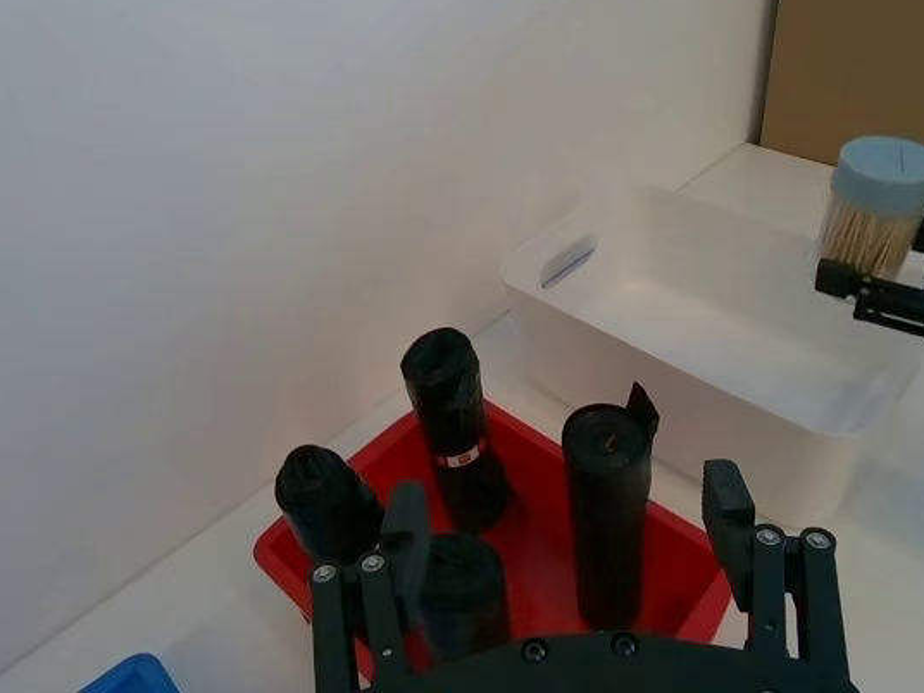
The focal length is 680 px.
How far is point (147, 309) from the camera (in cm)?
41.4
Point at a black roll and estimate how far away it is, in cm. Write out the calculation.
Pixel: (605, 438)
Edges: (570, 501), (645, 508)
Span in the image = √((645 - 570)² + (508 - 501)²) = 75 px
Real span ≈ 3.9 cm
Distance from the camera = focal length · real span / span in the image = 680 · 3.9 / 75 = 35.4 cm
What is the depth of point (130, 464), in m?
0.442
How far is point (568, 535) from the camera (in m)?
0.476
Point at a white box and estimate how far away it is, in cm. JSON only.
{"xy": [659, 288], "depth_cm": 67.7}
